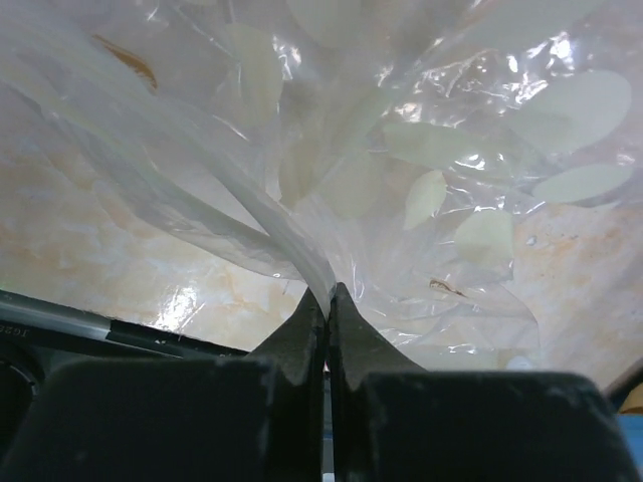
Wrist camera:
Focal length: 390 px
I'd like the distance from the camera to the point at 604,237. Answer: approx. 31.0 centimetres
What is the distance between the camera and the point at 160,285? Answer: approx. 20.0 centimetres
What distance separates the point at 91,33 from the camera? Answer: approx. 13.3 centimetres
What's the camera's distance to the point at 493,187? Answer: approx. 23.6 centimetres
